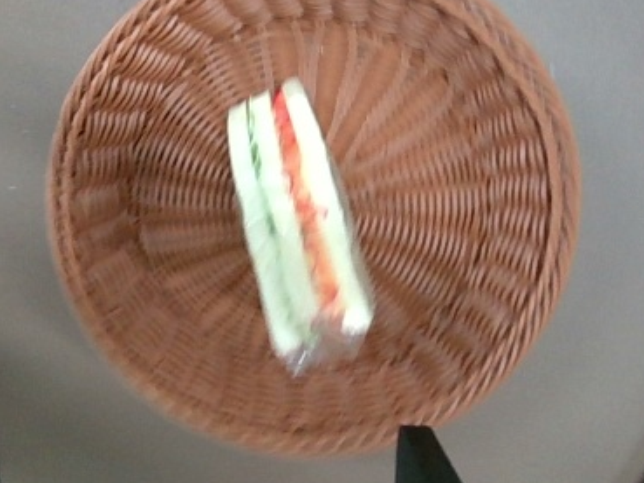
How far are the pincers' tips from the reddish-brown wicker basket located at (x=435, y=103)? Give it in millimetres.
285
